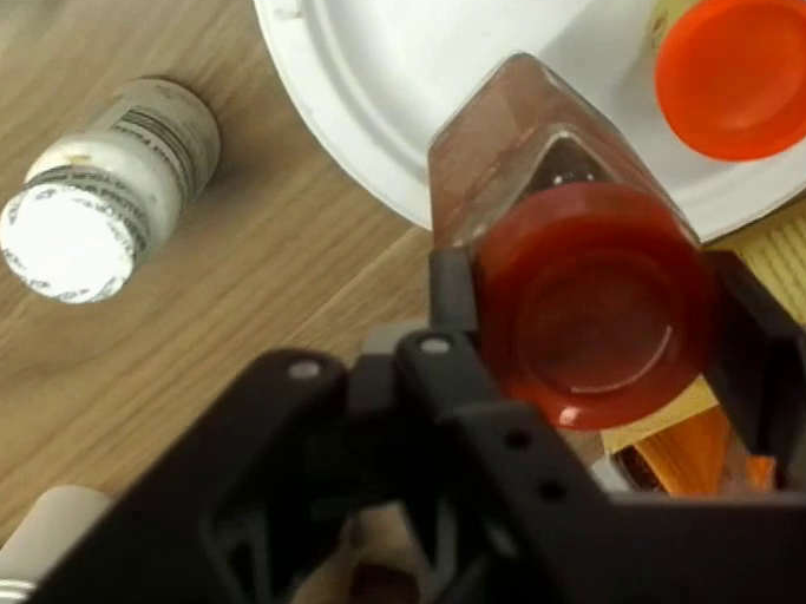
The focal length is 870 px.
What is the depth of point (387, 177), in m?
0.30
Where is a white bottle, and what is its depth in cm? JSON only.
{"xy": [118, 178], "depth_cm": 25.1}
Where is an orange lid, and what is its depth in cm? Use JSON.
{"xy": [752, 54], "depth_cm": 23.8}
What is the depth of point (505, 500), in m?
0.09
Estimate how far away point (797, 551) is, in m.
0.09
